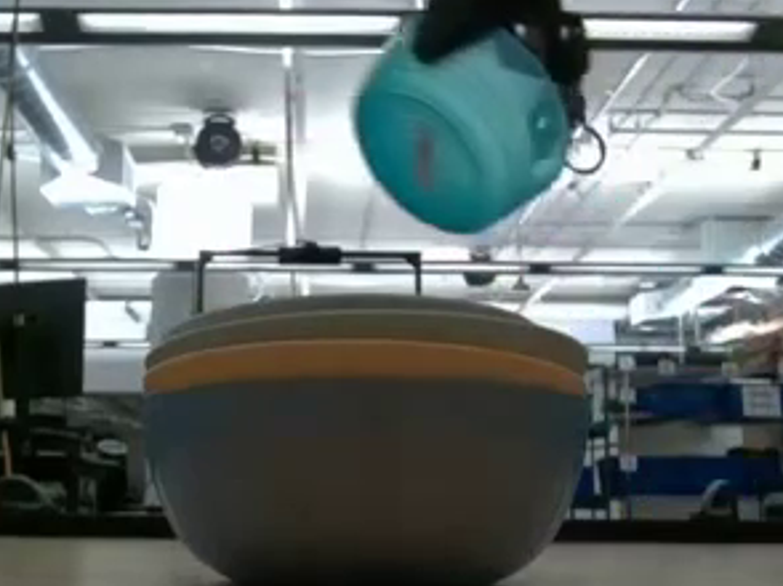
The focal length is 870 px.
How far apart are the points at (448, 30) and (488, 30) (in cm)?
2.5
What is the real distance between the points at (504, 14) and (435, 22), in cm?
3.5
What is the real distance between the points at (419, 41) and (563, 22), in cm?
10.9
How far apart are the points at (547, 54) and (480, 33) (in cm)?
9.3
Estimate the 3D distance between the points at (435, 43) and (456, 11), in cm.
1.7
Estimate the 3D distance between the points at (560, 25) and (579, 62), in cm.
2.4
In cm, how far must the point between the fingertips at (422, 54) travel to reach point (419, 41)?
0.6
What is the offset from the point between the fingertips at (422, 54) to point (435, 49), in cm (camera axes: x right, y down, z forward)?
0.6, 0.0, -0.6
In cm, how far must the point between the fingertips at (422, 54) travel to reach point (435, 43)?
0.9
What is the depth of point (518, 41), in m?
0.514
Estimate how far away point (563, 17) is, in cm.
47.3
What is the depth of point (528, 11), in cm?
42.9
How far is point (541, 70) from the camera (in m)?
0.501
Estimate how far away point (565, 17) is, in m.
0.472
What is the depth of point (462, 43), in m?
0.423
